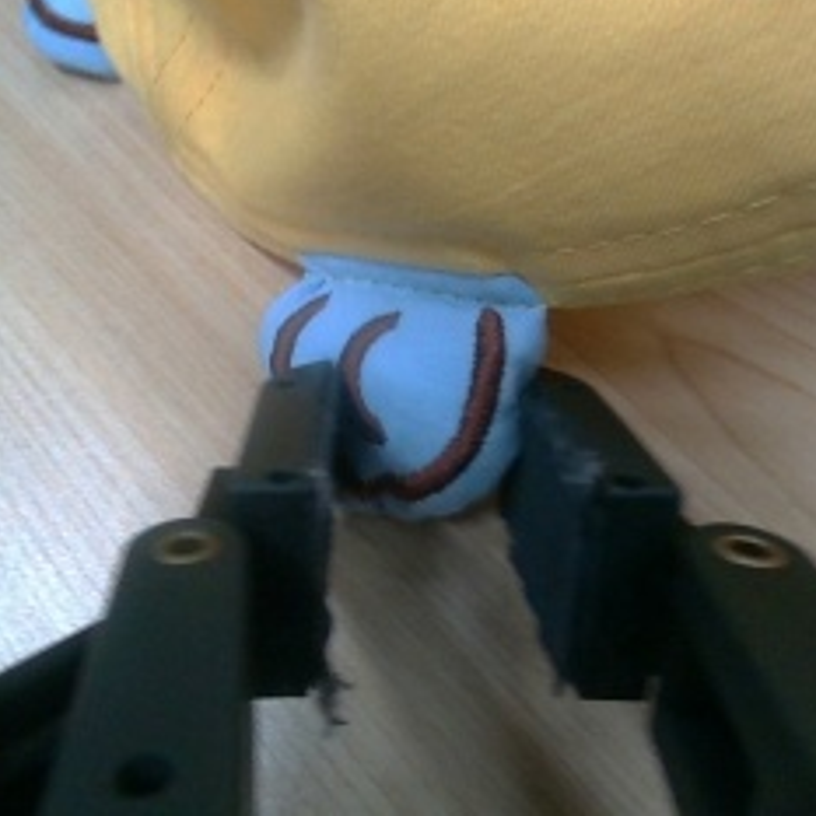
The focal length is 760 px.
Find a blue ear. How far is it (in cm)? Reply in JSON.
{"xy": [432, 334], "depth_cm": 9.3}
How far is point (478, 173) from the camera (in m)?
0.09
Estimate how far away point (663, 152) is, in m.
0.08
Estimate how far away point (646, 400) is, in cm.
11.7
